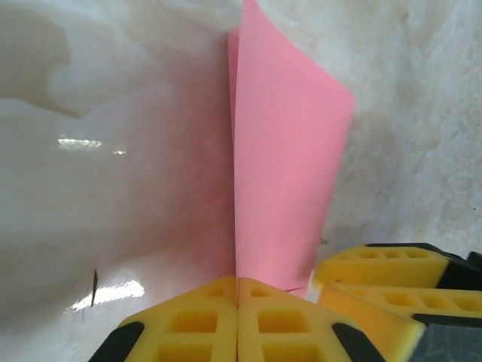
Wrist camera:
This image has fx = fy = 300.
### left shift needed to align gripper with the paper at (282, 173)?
No

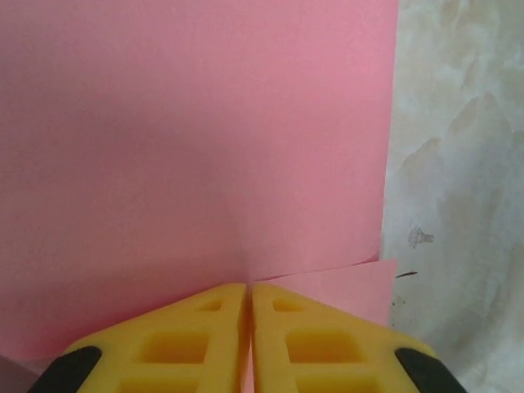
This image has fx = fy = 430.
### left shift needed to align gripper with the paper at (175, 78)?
Yes

